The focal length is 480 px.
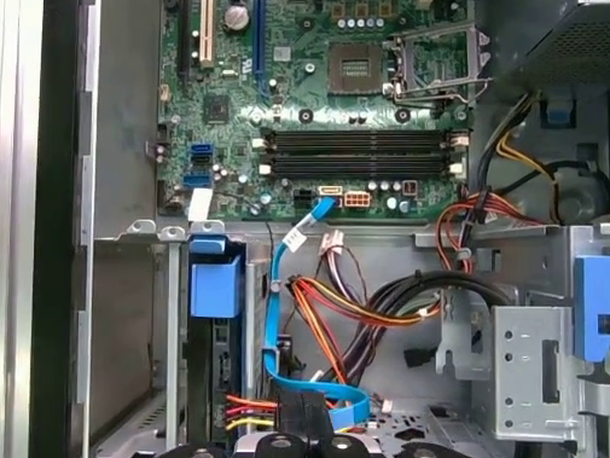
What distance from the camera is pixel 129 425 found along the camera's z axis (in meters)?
0.281

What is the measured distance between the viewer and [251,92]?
382 mm

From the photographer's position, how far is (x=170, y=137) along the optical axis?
0.380 meters

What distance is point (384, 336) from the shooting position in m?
0.387

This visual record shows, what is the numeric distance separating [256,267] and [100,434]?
5.30 inches

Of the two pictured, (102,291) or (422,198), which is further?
(422,198)

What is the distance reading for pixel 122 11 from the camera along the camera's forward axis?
1.045 ft

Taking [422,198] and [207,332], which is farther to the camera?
[422,198]

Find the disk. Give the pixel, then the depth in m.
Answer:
[214,293], 0.236 m

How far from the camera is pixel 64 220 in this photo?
224mm

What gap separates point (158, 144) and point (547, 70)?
0.282 metres

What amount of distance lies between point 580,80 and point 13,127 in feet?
1.483

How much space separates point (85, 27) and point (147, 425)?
227mm

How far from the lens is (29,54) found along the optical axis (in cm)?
40.7

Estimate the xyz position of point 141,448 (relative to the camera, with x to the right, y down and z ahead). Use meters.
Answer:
(-0.088, 0.119, 0.252)

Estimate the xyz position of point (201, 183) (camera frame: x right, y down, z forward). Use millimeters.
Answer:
(-83, -36, 375)

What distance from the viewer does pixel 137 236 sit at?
0.245 meters

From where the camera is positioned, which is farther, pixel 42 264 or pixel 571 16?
pixel 571 16
